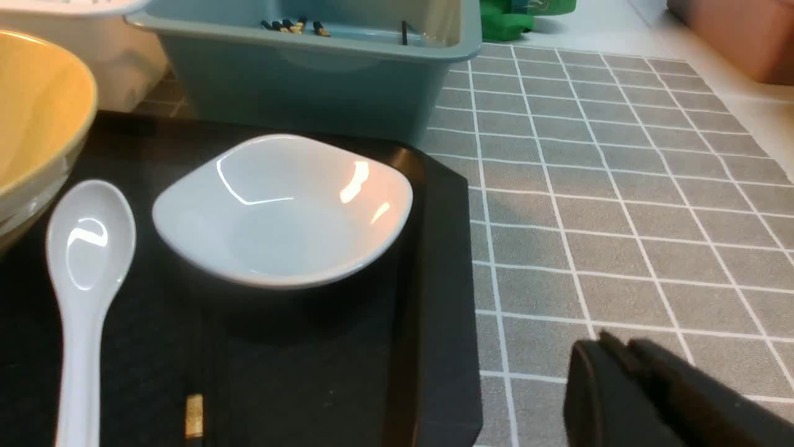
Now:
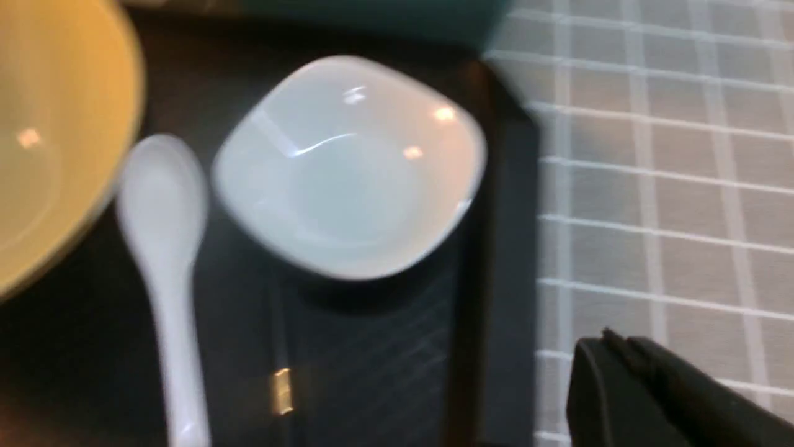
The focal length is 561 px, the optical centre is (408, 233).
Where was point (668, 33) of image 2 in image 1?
[563, 143]
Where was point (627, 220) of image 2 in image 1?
[548, 264]
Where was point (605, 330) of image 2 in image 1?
[541, 349]
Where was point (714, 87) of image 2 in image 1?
[608, 175]
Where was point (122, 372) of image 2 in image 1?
[15, 400]
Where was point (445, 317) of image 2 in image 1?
[379, 339]
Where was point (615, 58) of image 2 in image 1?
[522, 157]
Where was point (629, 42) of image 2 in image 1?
[532, 148]
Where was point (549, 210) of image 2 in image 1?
[476, 257]
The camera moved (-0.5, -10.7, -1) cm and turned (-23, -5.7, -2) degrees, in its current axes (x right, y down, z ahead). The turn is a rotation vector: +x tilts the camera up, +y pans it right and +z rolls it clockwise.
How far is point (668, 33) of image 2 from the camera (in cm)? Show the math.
Match in image 1: (563, 143)
Lens distortion: small
With the camera's turn undone = (563, 143) rotated by (23, 5.7, 2) degrees = (666, -120)
Disparity in y = -120 − 33 = -153 px
Pixels from centre = -120 − 233 = -353 px
Depth = (focal length × move down − pixels from centre × move ahead) / disparity = (561 × (-10.7) − (-353) × (-1)) / (-153) = (-6002.7 − 353) / (-153) = -6355.7 / (-153) = 41.5 cm
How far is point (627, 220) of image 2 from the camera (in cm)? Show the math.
Match in image 1: (548, 264)
Lens distortion: small
With the camera's turn undone = (548, 264) rotated by (23, 5.7, 2) degrees = (623, 34)
Disparity in y = 34 − 220 = -186 px
Pixels from centre = 34 − 233 = -199 px
Depth = (focal length × move down − pixels from centre × move ahead) / disparity = (561 × (-10.7) − (-199) × (-1)) / (-186) = (-6002.7 − 199) / (-186) = -6201.7 / (-186) = 33.3 cm
